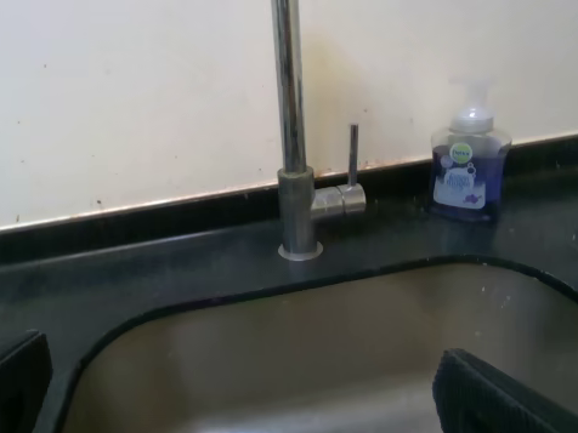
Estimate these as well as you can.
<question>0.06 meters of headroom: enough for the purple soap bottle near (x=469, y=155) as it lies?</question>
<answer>no</answer>
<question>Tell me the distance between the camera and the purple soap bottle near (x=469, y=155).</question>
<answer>0.456 meters</answer>
